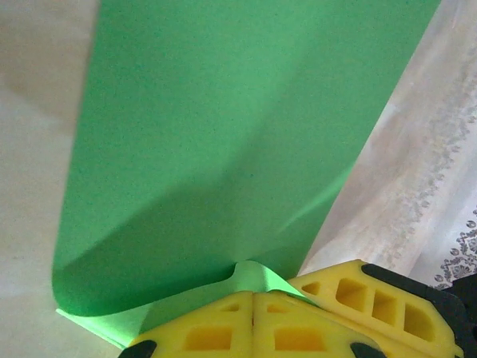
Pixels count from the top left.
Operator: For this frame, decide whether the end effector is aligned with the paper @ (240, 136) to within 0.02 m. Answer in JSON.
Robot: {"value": false}
